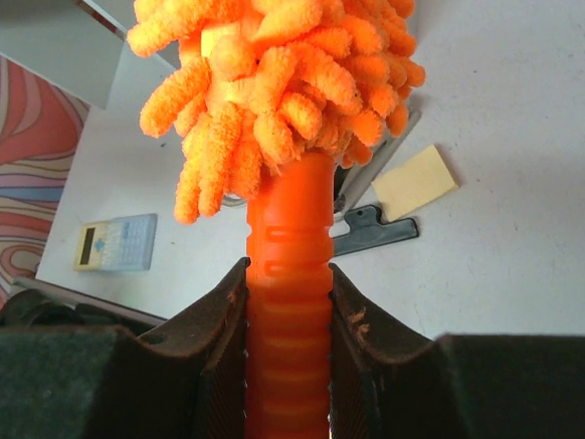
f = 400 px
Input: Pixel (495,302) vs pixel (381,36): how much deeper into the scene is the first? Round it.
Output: 25 centimetres.
